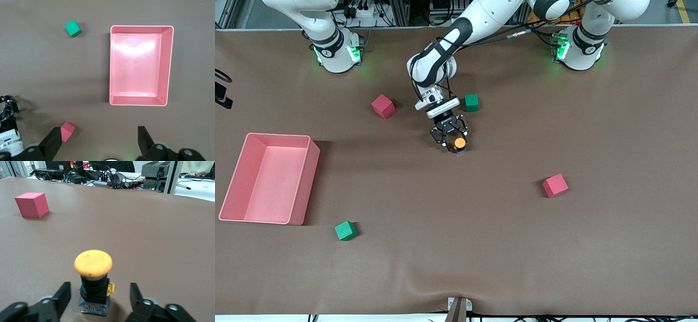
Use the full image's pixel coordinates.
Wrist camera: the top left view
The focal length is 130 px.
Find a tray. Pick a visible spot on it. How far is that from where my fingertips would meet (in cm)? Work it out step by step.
Where the fingertips would meet: pixel (99, 128), depth ≈ 16.4 cm
Tray: pixel (168, 67), depth ≈ 52.7 cm
Ahead = object depth - fingertip depth = 52.7 - 16.4 = 36.3 cm
Right of the fingertips ≈ 25.4 cm
Down from the fingertips ≈ -11.6 cm
Total distance = √(ahead² + right² + down²) = √(36.3² + 25.4² + (-11.6)²) = 45.8 cm
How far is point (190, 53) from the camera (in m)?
0.592
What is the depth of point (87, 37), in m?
0.599
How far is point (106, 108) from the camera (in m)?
0.659
